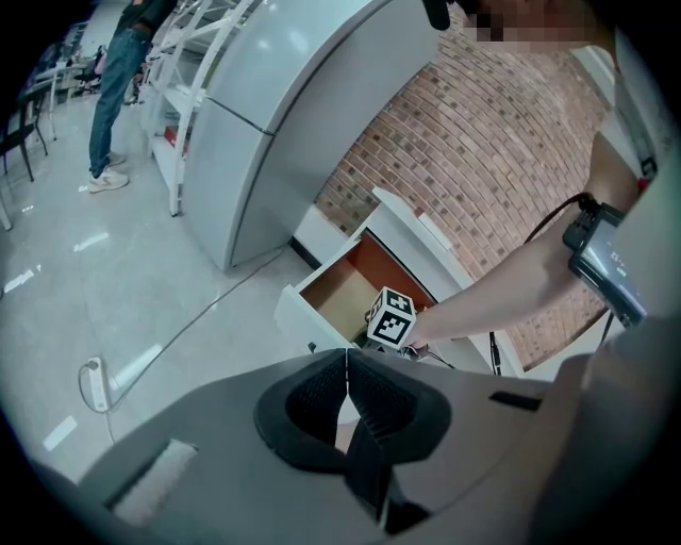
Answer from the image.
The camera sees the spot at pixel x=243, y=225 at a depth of 0.59 metres.
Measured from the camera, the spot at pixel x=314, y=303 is 0.40 metres away.
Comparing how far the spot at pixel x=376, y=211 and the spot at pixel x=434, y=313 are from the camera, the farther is the spot at pixel x=376, y=211.
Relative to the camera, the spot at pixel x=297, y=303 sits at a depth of 0.25 metres.
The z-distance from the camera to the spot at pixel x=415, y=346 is 0.29 metres.
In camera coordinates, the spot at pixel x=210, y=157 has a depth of 0.43 metres.
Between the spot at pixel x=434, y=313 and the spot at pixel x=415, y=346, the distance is 0.08 metres.
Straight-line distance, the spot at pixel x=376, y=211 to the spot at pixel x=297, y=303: 0.28 metres.
